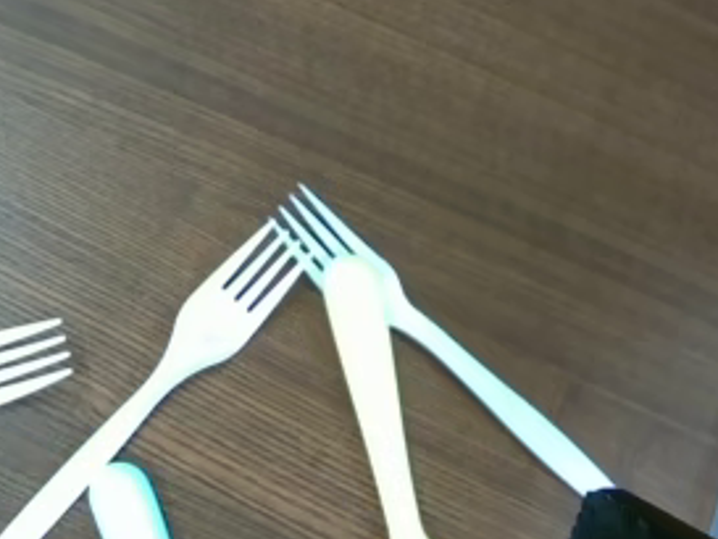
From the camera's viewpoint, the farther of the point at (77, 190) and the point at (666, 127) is the point at (666, 127).
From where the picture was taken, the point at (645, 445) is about 14.3 inches away.
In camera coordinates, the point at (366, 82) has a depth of 14.5 inches.
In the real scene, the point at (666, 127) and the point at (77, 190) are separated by 10.1 inches, point to point.
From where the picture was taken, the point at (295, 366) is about 13.0 inches away.
